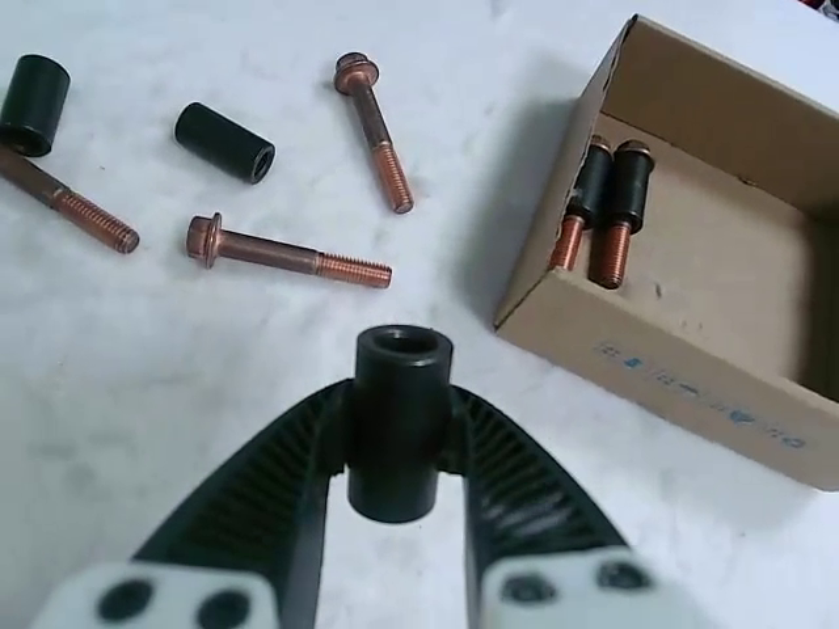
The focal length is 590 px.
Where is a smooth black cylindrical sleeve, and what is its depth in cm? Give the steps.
Pixel: (396, 457)
Edges: (397, 523), (404, 325)
Size in pixels = √((404 - 397)² + (523 - 325)²) = 198 px
True size ≈ 4.2 cm
Depth = focal length × true size / size in pixels = 590 × 4.2 / 198 = 12.5 cm
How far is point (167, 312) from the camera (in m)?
0.201
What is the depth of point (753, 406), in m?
0.197
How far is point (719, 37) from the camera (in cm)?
34.9
